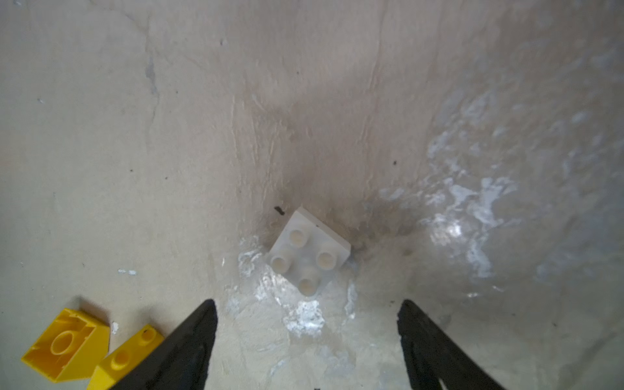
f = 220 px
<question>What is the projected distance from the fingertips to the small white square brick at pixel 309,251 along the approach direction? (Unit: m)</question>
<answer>0.017 metres</answer>
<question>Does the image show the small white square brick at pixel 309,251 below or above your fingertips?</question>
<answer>above</answer>
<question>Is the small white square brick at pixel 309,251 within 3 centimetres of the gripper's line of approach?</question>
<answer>yes</answer>
